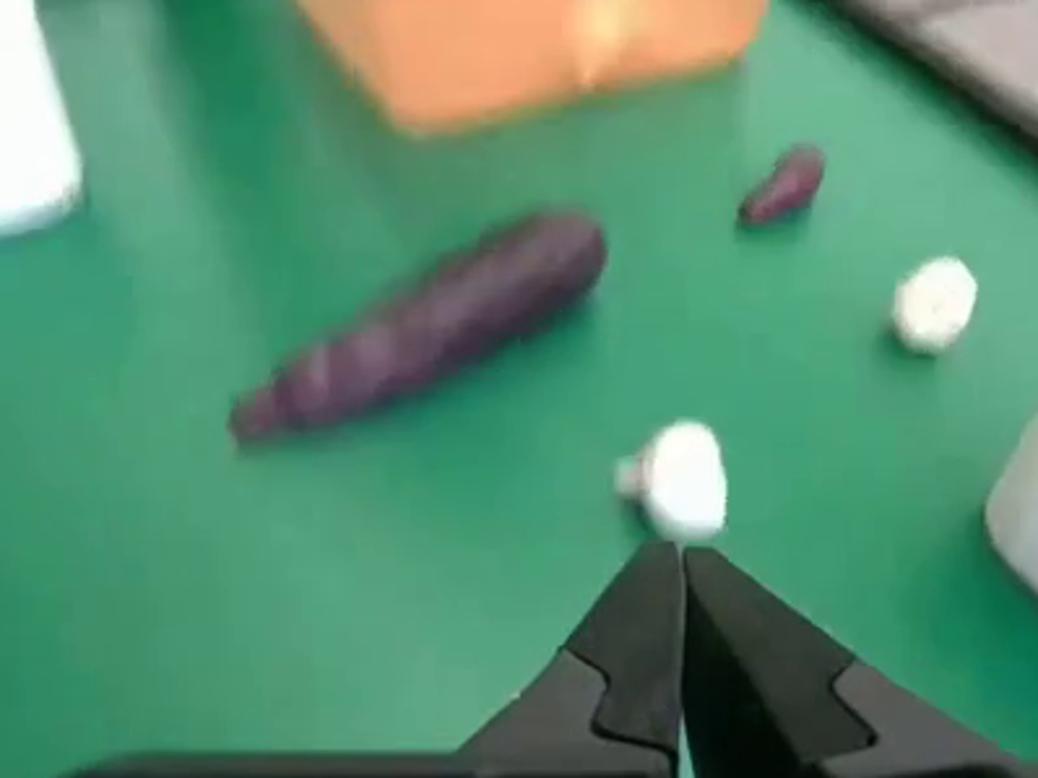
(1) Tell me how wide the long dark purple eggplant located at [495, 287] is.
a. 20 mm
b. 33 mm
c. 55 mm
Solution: b.
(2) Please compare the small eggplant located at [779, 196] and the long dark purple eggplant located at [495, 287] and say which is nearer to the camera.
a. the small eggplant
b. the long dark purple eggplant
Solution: b.
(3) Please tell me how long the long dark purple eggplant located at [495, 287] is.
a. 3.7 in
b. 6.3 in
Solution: b.
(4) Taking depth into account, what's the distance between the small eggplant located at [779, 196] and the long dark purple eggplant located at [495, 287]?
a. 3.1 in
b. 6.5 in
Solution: b.
